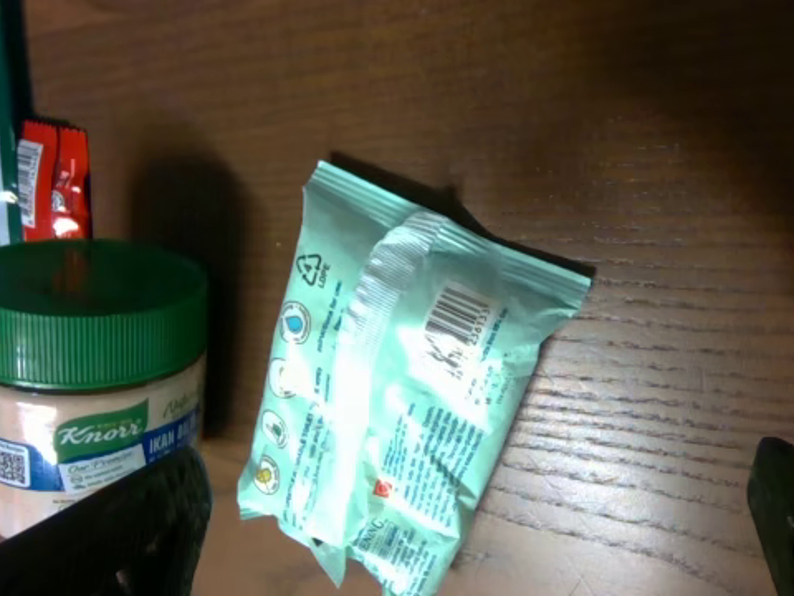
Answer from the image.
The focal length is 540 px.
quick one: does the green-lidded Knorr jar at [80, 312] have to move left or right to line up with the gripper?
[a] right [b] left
a

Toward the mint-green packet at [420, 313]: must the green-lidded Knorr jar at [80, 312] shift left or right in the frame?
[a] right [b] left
a

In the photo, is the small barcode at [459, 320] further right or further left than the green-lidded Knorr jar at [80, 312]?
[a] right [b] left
a

